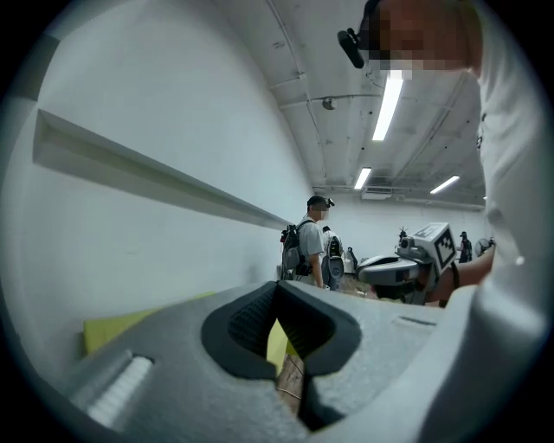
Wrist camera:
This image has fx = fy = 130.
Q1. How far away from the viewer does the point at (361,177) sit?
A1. The point at (361,177) sits about 275.6 centimetres away.

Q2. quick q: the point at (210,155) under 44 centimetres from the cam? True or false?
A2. False.

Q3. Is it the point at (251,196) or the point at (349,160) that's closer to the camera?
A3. That would be the point at (251,196).

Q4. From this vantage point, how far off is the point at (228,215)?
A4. Somewhere near 106.3 centimetres.

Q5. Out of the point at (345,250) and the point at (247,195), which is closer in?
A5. The point at (247,195) sits closer.

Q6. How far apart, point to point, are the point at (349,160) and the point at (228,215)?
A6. About 327.5 centimetres apart.

